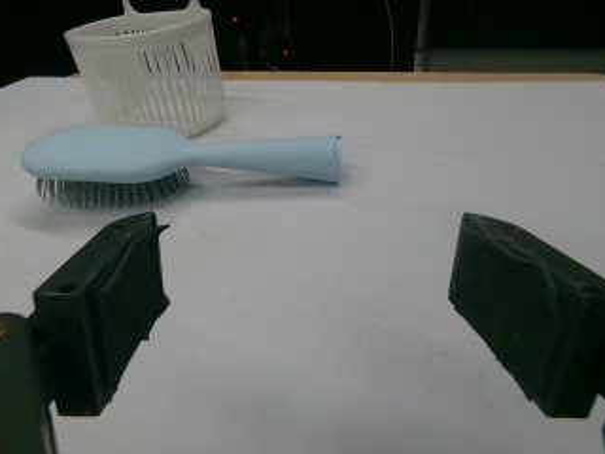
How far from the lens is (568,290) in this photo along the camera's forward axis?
0.230 ft

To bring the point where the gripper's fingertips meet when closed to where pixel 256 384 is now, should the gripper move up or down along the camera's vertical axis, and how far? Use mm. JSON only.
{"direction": "down", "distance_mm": 56}

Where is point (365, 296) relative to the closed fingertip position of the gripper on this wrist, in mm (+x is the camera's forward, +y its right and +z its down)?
(83, 29, 26)

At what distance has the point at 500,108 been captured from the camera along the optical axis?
34.5cm

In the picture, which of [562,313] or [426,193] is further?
[426,193]

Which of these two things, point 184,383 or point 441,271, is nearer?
point 184,383

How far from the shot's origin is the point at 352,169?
0.290m

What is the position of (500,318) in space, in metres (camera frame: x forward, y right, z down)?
(0.085, 0.040, 0.018)

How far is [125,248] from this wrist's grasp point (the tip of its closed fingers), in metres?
0.049

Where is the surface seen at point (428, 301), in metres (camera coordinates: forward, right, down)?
(0.190, 0.056, 0.034)

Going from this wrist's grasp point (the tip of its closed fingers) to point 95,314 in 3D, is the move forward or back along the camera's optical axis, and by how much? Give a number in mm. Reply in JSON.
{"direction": "back", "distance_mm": 47}

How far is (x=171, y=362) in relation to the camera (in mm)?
173

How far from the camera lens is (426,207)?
0.247 meters

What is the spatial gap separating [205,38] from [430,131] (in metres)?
0.196

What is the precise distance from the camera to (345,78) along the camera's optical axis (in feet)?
1.653

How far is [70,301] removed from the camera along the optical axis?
62 millimetres

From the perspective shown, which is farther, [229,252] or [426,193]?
[426,193]

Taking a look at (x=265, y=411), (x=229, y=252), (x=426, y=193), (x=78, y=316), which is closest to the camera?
(x=78, y=316)

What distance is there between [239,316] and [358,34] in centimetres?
162.7

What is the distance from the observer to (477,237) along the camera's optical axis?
90mm

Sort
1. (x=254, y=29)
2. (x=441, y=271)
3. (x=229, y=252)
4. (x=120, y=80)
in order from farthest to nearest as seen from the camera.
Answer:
(x=254, y=29) > (x=120, y=80) > (x=229, y=252) > (x=441, y=271)

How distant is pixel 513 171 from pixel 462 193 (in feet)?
0.135

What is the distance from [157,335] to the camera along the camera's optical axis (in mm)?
185

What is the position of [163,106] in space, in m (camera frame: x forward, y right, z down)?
(0.339, -0.117, -0.101)

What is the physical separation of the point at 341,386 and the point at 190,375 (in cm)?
6.2

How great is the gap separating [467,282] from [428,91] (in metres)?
0.348

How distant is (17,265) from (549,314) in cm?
26.8
